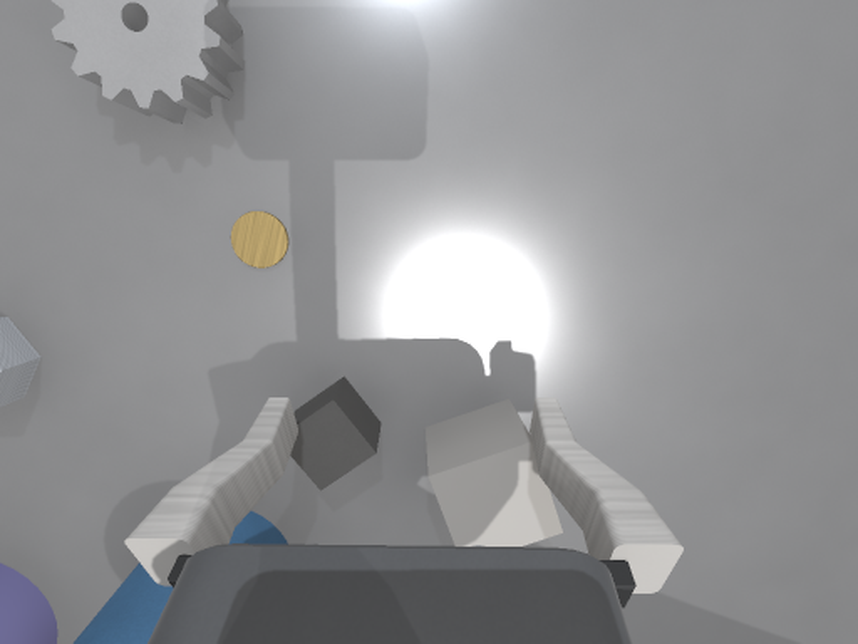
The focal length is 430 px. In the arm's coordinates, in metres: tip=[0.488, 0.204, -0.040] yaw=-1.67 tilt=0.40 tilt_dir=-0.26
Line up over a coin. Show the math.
Coin: at (260, 238)
Going straight down, the gripper lands at: (412, 378)
Gap right in the image ≈ -0.055 m
Gap up in the image ≈ 0.056 m
Image right, in the arm's axes = (cos(yaw), sin(yaw)) = (cos(-1.67), sin(-1.67)) = (-0.099, -0.995)
Image up, in the arm's axes = (-sin(yaw), cos(yaw)) = (0.995, -0.099)
Move = gap right * image right + gap up * image up = -0.055 * (-0.099, -0.995) + 0.056 * (0.995, -0.099) = (0.061, 0.049) m
Target = tip + move = (0.488, 0.204) + (0.061, 0.049) = (0.549, 0.253) m
Length of the move = sqrt(0.061^2 + 0.049^2) = 0.078 m
Lined up to begin with (within 0.02 m)? 0.078 >= 0.02, so no
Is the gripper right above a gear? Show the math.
Gear: at (153, 52)
Going straight down, the gripper lands at: (412, 378)
Gap right in the image ≈ -0.075 m
Gap up in the image ≈ 0.112 m
Image right, in the arm's axes = (cos(yaw), sin(yaw)) = (cos(-1.67), sin(-1.67)) = (-0.099, -0.995)
Image up, in the arm's axes = (-sin(yaw), cos(yaw)) = (0.995, -0.099)
Move = gap right * image right + gap up * image up = -0.075 * (-0.099, -0.995) + 0.112 * (0.995, -0.099) = (0.119, 0.064) m
Target = tip + move = (0.488, 0.204) + (0.119, 0.064) = (0.607, 0.268) m
Length of the move = sqrt(0.119^2 + 0.064^2) = 0.135 m
Lined up (within 0.02 m)? 0.135 >= 0.02, so no
